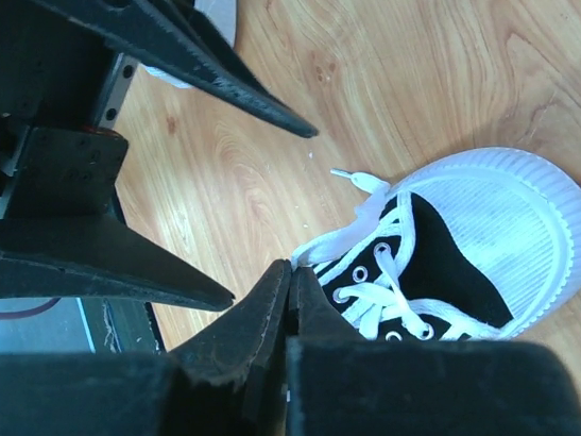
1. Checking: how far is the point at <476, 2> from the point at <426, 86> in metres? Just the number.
0.048
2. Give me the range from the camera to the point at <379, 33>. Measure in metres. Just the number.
0.268
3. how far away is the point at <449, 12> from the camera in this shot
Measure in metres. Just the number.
0.239
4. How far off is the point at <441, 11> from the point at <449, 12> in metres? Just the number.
0.005
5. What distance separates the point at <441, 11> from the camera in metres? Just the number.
0.242
